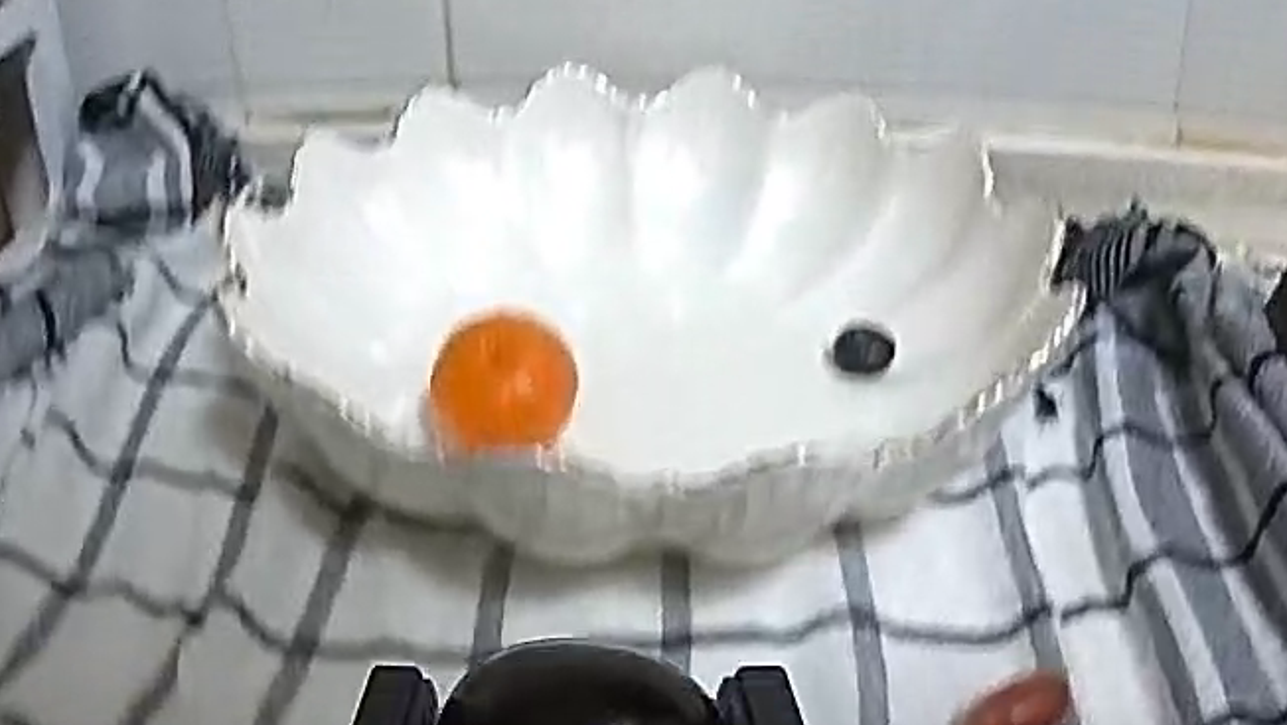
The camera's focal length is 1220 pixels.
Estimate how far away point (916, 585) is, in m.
0.342
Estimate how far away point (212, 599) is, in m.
0.346
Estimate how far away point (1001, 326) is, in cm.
39.3
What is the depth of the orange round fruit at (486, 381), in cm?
37.9
